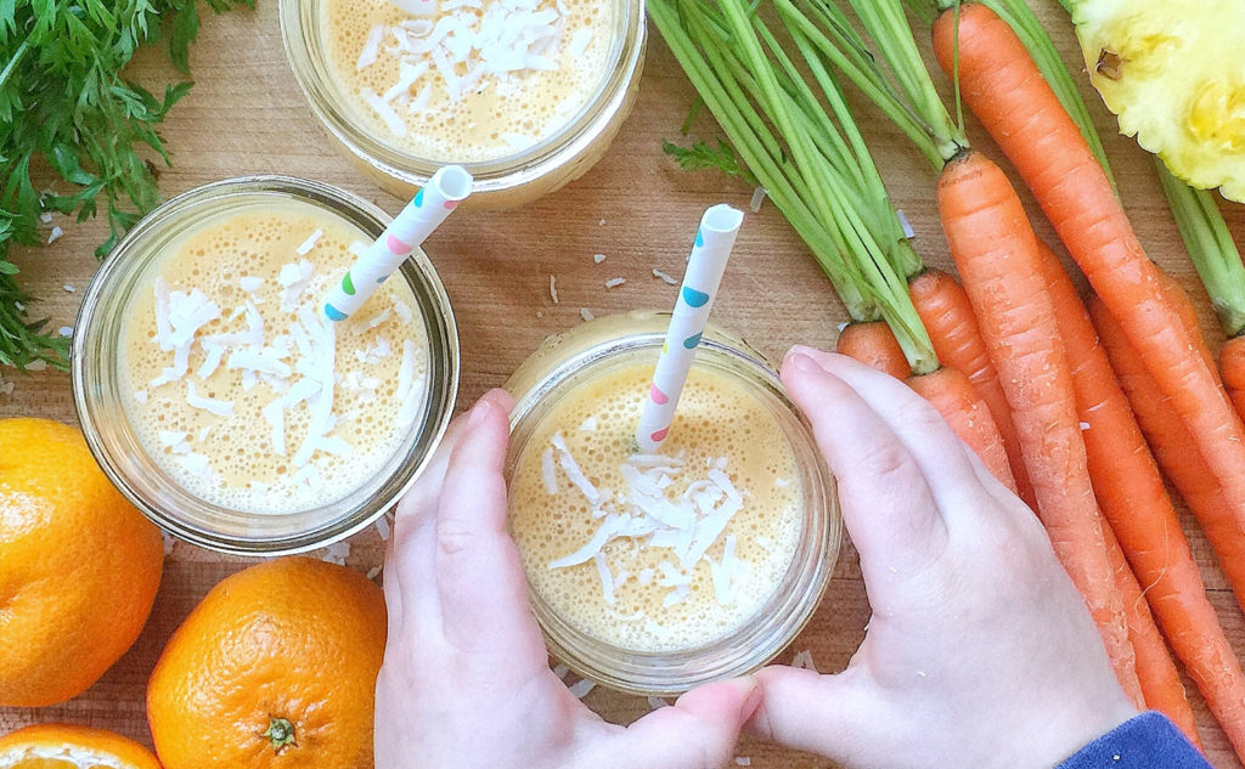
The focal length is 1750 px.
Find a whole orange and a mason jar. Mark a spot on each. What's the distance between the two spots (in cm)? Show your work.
Whole orange: pixel (271, 672), depth ≈ 39.5 cm
Mason jar: pixel (123, 407), depth ≈ 40.1 cm
Offset across the image ≈ 6.9 cm
Depth offset = 40.1 − 39.5 = 0.6 cm
Straight-line distance = √(offset across the image² + depth offset²) = √(6.9² + 0.6²) = 6.9 cm
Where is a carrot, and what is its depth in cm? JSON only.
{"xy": [1035, 379], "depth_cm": 42.3}
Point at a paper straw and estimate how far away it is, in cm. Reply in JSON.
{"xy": [688, 321], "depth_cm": 33.5}
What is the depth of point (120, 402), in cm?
40.0
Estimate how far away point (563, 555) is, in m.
0.402
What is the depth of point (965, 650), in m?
0.357
